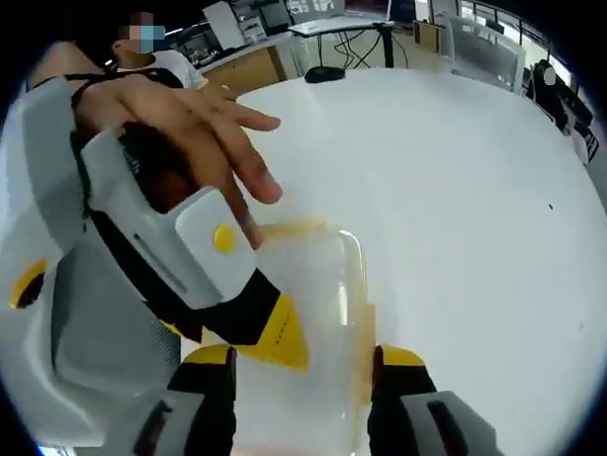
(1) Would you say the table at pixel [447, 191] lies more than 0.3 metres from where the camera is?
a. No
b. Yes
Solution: a
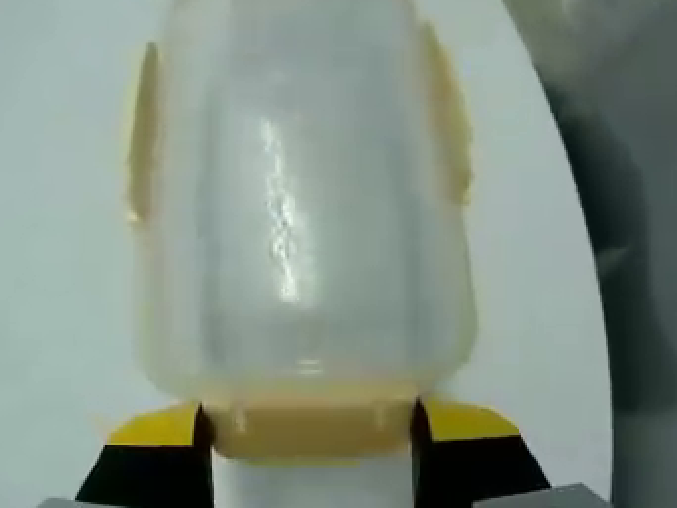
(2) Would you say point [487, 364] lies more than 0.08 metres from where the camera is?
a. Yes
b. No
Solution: a
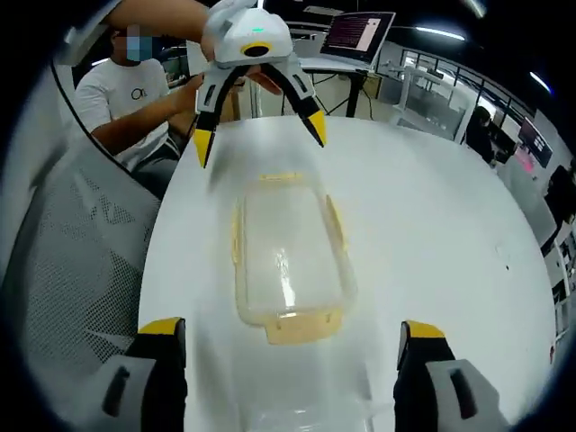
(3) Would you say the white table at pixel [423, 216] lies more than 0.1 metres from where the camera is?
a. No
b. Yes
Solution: b
